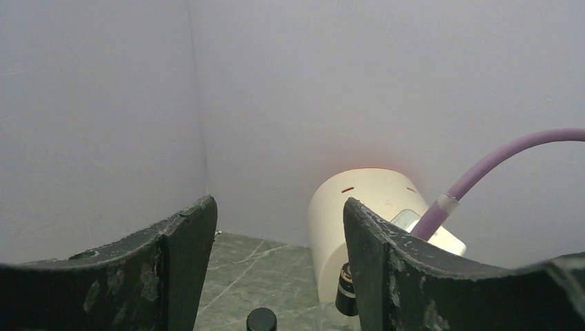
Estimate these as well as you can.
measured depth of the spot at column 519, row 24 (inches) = 18
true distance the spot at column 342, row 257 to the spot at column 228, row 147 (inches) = 14
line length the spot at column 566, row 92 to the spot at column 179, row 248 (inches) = 25
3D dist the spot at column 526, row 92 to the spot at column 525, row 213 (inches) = 10
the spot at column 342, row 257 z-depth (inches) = 18
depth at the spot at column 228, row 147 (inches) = 26
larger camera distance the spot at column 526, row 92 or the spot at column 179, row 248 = spot at column 526, row 92
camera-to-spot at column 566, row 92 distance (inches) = 19
